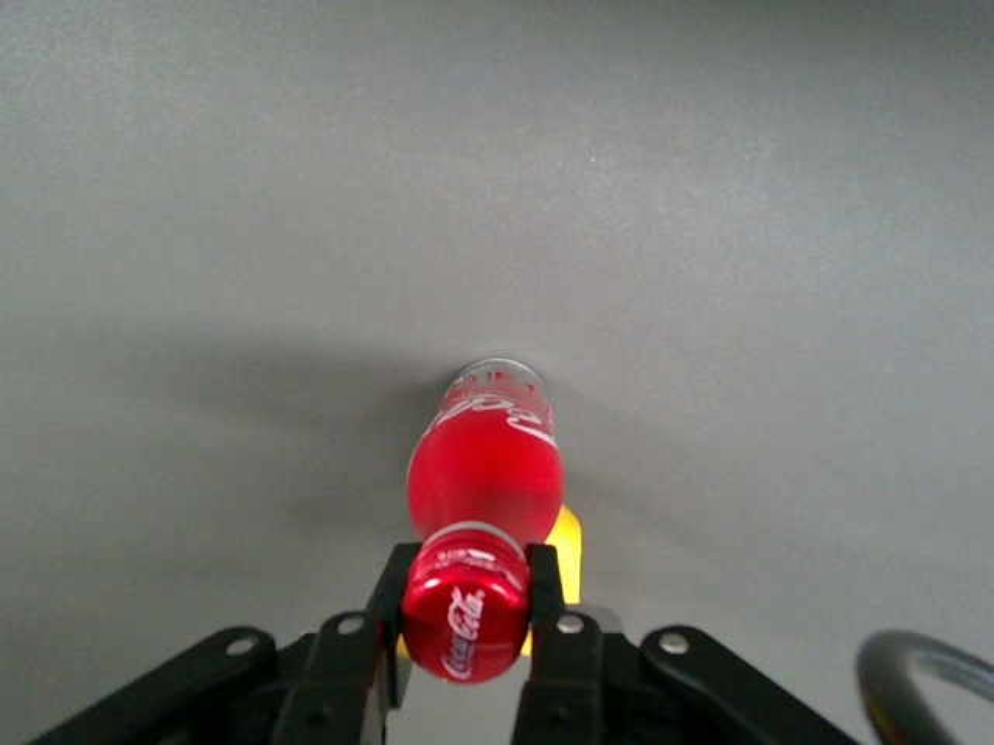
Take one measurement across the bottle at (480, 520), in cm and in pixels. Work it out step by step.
Actual size ~ 4.0 cm
Endpoints: (410, 517), (553, 524)
Size in pixels = sqrt((553 - 410)**2 + (524 - 517)**2) = 143 px
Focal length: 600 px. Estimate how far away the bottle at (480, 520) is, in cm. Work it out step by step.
Distance = focal length * actual size / size in pixels = 600 * 4.0 / 143 = 16.8 cm
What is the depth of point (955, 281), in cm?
28.5
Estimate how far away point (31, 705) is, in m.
0.326
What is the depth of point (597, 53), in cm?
26.5
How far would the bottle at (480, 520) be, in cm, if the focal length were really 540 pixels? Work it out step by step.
Distance = focal length * actual size / size in pixels = 540 * 4.0 / 143 = 15.1 cm
